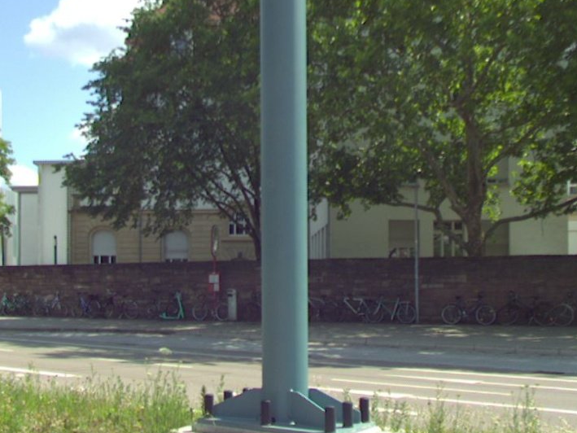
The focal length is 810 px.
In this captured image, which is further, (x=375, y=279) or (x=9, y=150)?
(x=9, y=150)

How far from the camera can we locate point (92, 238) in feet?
167

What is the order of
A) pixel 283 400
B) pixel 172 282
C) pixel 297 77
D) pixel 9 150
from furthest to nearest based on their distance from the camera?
pixel 9 150, pixel 172 282, pixel 283 400, pixel 297 77

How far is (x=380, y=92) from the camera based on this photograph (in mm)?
38359

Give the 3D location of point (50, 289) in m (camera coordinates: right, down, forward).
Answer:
(-10.48, 3.11, 34.68)

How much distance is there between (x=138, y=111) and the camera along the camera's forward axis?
27.2 meters

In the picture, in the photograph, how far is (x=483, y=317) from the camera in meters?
27.3

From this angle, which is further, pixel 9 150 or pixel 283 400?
pixel 9 150

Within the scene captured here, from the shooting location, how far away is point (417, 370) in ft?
54.0

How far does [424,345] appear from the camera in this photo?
21.2 metres

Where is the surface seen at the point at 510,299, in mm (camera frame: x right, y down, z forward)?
(7023, 2626, 27096)

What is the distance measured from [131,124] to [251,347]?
1059 cm

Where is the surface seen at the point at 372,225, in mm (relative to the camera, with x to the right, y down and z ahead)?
(3691, 406, 37852)

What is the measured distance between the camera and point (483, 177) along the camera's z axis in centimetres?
2801

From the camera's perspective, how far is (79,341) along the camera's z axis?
82.3 feet

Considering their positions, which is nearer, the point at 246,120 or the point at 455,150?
the point at 246,120

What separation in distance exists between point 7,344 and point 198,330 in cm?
720

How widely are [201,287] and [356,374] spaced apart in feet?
55.0

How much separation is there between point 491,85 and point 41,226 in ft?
188

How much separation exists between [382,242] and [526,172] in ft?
23.2

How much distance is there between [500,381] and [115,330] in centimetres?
1705

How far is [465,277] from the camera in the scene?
2766cm

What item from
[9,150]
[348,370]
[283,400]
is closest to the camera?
[283,400]
